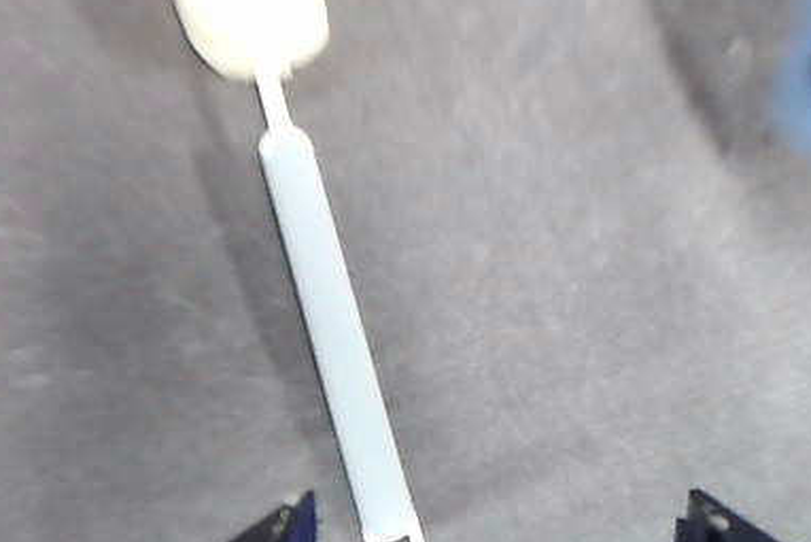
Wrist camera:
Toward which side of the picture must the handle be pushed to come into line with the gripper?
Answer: right
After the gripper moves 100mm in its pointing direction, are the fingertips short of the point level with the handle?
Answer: Yep
